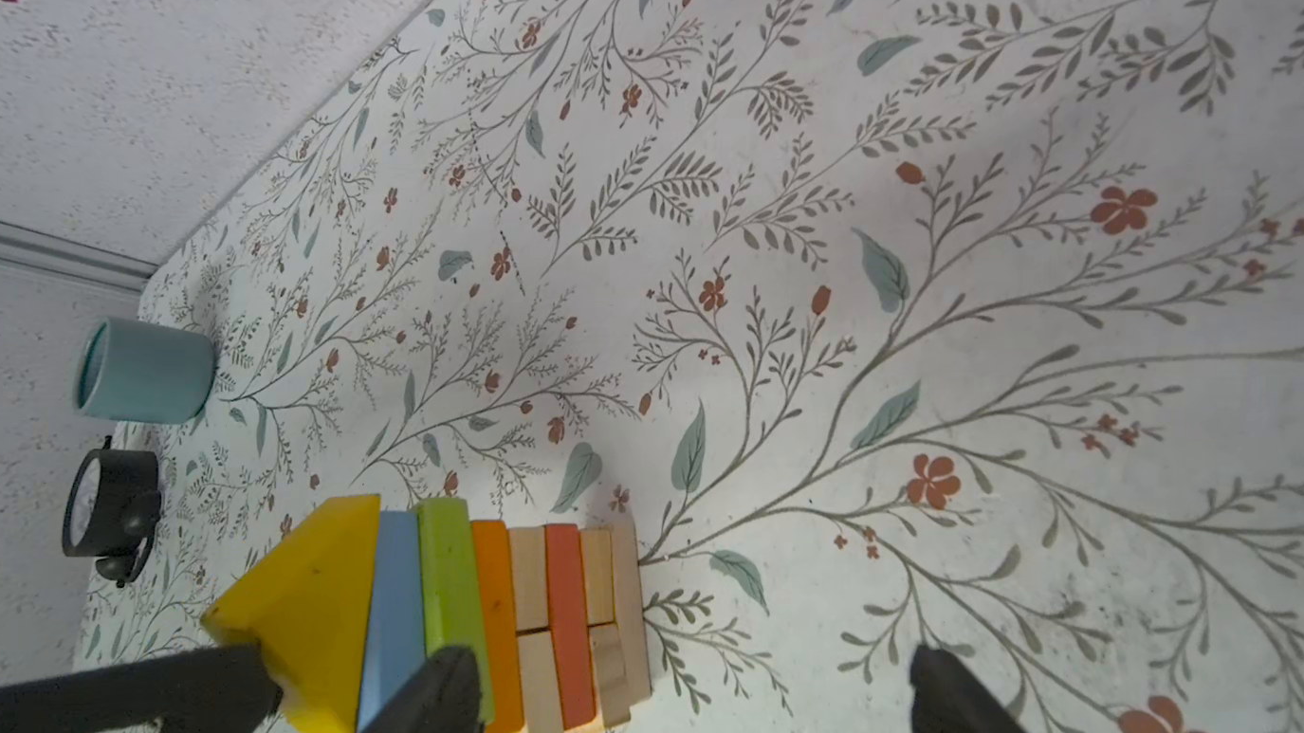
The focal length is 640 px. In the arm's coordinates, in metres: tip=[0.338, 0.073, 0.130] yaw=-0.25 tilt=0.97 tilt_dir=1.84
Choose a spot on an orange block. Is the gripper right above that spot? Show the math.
Orange block: at (488, 534)
Spot straight below the gripper: (929, 622)
Gap right in the picture ≈ -0.114 m
Gap up in the picture ≈ 0.025 m
Picture right, in the arm's axes = (cos(yaw), sin(yaw)) = (cos(-0.25), sin(-0.25)) = (0.969, -0.247)
Picture up, in the arm's axes = (-sin(yaw), cos(yaw)) = (0.247, 0.969)
Move = gap right × picture right + gap up × picture up = -0.114 × (0.969, -0.247) + 0.025 × (0.247, 0.969) = (-0.104, 0.052) m
New position = tip + move = (0.338, 0.073) + (-0.104, 0.052) = (0.234, 0.125) m
Length of the move = √((-0.104)² + 0.052²) = 0.116 m
Lined up (within 0.02 m)? 0.116 ≥ 0.02, so no
